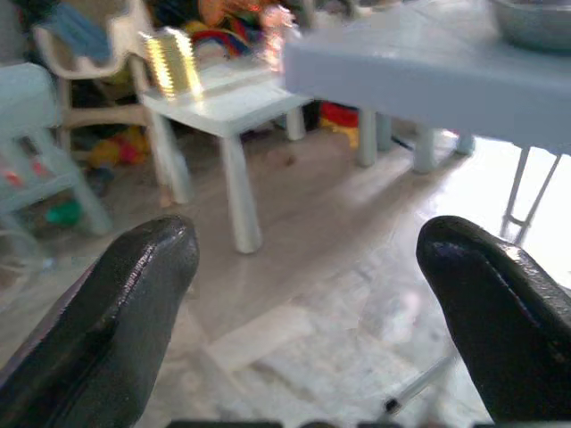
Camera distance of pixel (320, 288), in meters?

1.075 meters.

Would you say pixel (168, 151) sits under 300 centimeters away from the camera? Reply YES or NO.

YES.

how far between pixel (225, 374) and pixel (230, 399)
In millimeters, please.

62 millimeters.

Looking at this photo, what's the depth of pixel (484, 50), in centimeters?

31.8 centimeters.

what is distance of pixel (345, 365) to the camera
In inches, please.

35.1 inches.

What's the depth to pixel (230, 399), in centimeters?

84.9 centimeters.

